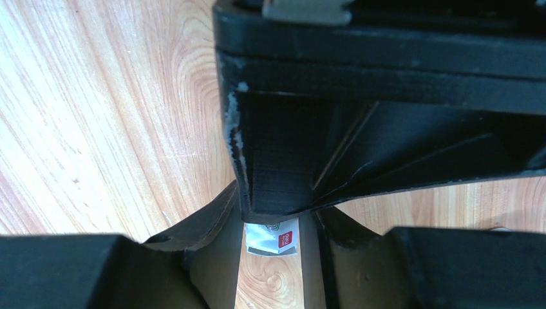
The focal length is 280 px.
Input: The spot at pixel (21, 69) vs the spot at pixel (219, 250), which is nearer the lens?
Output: spot at pixel (219, 250)
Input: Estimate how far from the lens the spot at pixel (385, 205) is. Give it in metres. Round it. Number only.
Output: 0.16
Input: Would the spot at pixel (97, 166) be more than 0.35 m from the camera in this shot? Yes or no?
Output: No
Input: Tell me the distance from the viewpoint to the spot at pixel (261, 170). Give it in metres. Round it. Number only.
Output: 0.07
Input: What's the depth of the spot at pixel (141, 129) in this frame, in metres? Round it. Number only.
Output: 0.14
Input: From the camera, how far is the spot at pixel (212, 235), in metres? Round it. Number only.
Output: 0.08
